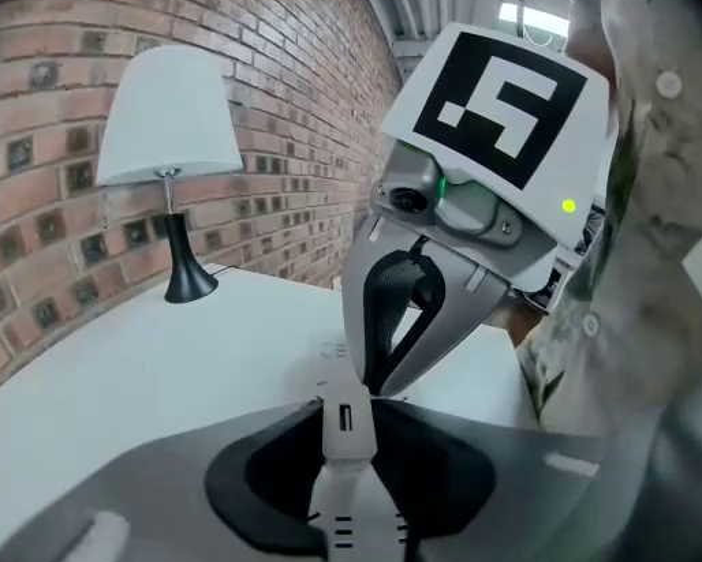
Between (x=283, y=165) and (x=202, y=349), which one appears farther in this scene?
(x=283, y=165)

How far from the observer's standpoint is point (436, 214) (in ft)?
0.301

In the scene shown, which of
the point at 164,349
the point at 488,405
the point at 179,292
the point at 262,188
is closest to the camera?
the point at 488,405

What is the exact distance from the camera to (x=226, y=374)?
0.162 m

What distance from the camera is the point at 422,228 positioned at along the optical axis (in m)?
0.103

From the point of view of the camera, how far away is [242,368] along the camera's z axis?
0.562 feet

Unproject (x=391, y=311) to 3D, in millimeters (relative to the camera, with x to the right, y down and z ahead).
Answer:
(29, 22, 144)

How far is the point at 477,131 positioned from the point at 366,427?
13.6cm

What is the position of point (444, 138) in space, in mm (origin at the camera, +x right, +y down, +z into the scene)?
(38, -58, 72)

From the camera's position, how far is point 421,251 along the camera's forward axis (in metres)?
0.111

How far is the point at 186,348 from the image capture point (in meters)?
0.183

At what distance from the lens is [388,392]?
11.5 cm

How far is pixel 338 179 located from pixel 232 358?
0.989m

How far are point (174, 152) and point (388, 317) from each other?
0.286 meters

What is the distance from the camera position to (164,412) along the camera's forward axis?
0.112 m

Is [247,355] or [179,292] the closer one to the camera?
[247,355]

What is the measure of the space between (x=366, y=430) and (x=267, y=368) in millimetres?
130

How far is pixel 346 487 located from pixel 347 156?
4.014ft

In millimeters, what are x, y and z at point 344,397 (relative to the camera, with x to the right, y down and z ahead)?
(-3, 59, 94)

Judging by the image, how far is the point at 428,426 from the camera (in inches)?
2.61

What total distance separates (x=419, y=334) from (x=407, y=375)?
2.6 cm

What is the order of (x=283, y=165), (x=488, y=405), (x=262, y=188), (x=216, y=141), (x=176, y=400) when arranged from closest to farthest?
1. (x=176, y=400)
2. (x=488, y=405)
3. (x=216, y=141)
4. (x=262, y=188)
5. (x=283, y=165)
